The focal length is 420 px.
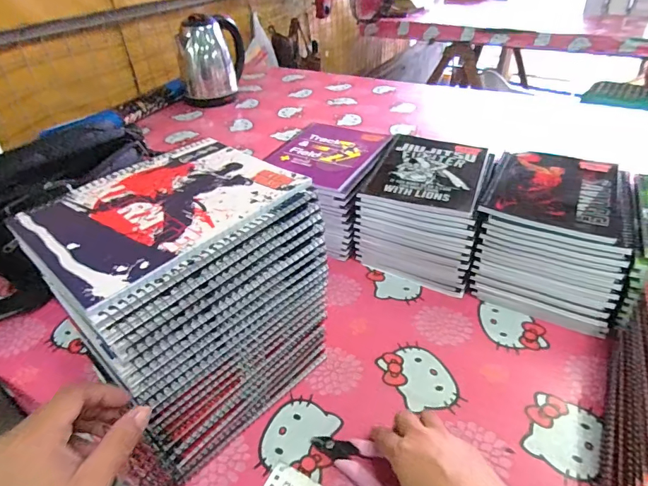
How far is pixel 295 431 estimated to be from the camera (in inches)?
16.64

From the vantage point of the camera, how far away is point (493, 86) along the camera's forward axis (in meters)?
2.574

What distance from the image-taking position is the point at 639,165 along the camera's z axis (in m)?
0.876

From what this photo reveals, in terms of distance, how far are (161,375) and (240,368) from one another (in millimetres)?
85

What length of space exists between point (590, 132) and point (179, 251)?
109.9 centimetres

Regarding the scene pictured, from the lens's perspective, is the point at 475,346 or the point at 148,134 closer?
the point at 475,346

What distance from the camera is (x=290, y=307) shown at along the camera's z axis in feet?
1.287

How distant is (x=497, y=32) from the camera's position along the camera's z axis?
1.934 m

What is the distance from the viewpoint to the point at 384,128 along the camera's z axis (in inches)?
40.46

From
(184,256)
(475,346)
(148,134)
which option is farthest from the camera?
(148,134)

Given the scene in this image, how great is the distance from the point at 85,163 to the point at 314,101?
72.6cm

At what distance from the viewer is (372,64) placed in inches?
106.73

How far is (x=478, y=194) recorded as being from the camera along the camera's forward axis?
543 millimetres

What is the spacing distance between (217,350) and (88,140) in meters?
0.441

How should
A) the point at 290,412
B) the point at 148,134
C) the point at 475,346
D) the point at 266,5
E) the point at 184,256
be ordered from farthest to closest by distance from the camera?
the point at 266,5 → the point at 148,134 → the point at 475,346 → the point at 290,412 → the point at 184,256

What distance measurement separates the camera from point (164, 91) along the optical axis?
1161 mm

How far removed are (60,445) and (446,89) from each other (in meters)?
1.300

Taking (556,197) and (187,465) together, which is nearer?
(187,465)

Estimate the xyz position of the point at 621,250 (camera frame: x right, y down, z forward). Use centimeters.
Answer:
(32.4, 0.8, 46.1)

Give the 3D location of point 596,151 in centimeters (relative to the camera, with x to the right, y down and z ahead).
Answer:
(60.4, -20.3, 94.0)

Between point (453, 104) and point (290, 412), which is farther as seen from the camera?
point (453, 104)

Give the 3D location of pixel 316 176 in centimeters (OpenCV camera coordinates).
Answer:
(-1.2, -9.8, 61.9)

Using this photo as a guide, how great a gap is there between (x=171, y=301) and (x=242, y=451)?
8.07 inches
